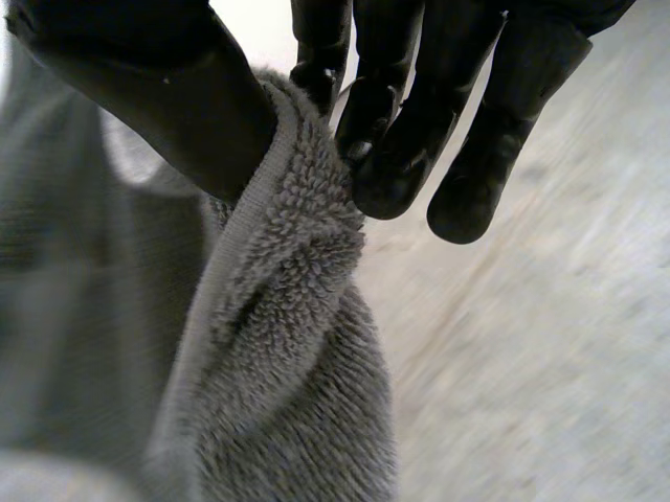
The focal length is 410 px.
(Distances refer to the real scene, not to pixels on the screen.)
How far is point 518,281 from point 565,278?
6.4 centimetres

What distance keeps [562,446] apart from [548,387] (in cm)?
7.1

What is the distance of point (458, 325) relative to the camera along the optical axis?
0.605 metres

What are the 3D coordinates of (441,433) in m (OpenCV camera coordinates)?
(0.144, 0.244, 0.537)

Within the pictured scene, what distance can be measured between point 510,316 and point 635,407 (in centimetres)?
17.6

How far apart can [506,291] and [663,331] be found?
0.194 metres

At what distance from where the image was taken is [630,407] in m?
0.497

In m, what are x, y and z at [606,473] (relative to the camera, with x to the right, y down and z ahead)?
(0.314, 0.258, 0.466)

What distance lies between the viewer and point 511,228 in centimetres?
65.2

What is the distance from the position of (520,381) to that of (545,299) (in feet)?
0.412

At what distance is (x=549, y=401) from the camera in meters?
0.524

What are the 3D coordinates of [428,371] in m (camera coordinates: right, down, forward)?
(0.138, 0.176, 0.584)

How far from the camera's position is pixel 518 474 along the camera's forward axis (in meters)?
0.487

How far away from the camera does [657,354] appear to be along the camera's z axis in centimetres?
51.8

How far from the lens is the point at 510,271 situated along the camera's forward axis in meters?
0.622

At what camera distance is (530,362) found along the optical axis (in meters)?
0.555

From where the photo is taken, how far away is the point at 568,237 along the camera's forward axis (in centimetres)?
62.0

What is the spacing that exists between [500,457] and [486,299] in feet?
0.698
